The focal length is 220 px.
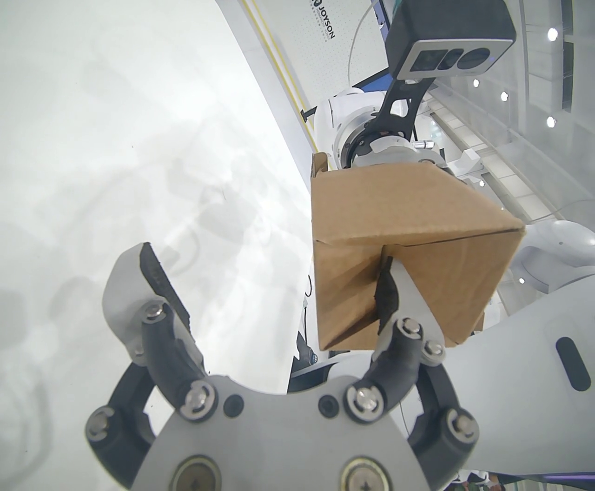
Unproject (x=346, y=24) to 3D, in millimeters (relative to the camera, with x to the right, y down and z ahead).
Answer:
(606, -2197, 2030)

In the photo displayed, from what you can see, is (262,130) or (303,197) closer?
(262,130)

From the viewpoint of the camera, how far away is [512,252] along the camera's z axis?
0.09 meters

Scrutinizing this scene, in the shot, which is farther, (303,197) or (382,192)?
(303,197)

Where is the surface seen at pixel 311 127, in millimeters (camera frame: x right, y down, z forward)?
(352, -1586, 2854)

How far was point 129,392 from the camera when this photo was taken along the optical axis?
7.4cm

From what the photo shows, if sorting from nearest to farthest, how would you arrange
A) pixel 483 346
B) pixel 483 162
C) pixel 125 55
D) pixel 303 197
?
pixel 125 55 → pixel 483 346 → pixel 303 197 → pixel 483 162

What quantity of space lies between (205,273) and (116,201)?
123 millimetres

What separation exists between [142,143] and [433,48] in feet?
0.89

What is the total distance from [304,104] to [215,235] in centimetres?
295.8

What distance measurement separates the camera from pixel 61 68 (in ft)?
0.57

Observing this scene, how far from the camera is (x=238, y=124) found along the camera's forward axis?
414 millimetres

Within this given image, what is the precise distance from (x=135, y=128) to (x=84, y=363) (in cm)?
23.2

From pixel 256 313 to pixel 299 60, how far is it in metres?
2.97

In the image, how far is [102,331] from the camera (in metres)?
0.17

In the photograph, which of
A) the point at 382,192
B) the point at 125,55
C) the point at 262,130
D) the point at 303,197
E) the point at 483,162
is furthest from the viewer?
the point at 483,162

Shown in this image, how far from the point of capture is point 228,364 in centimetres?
28.3

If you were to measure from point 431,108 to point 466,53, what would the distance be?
717.1 centimetres

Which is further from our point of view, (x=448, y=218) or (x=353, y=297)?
(x=353, y=297)

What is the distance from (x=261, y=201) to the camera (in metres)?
0.44

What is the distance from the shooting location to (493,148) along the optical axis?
4355 millimetres

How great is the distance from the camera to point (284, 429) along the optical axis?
5.1cm

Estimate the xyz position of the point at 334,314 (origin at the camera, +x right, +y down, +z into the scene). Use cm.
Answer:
(2.7, 3.4, 11.8)
